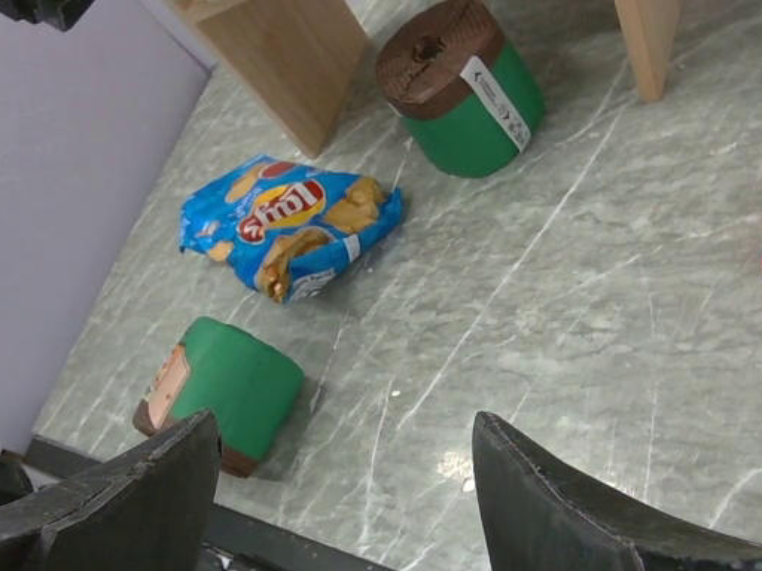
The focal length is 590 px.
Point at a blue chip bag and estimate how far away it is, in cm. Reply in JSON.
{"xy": [287, 223], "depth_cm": 57.9}
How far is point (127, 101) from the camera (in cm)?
93.7
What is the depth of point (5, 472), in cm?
56.0
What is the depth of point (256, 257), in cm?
56.5
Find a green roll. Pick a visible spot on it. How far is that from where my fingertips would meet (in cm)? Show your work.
Where the fingertips would meet: pixel (343, 426), depth ≈ 14.9 cm
Green roll: pixel (463, 92), depth ≈ 47.0 cm
Forward = object depth - fingertip depth = 47.0 - 14.9 = 32.1 cm
Right of the fingertips ≈ 8.5 cm
Down from the fingertips ≈ -22.9 cm
Straight-line distance = √(forward² + right² + down²) = √(32.1² + 8.5² + (-22.9)²) = 40.3 cm
